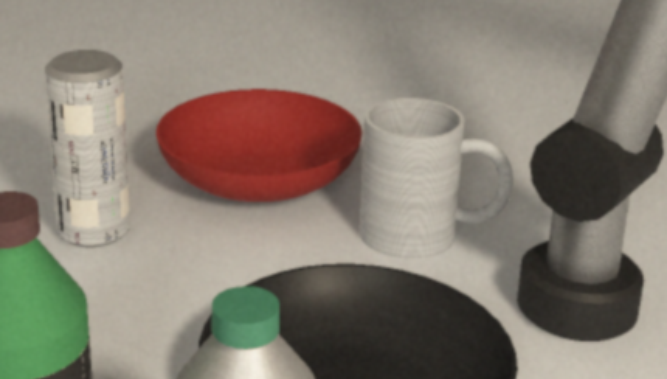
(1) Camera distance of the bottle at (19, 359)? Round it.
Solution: About 20 inches.
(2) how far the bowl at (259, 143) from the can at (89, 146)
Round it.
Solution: About 8 inches.
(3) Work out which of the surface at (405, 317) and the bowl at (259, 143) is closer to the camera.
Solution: The surface at (405, 317).
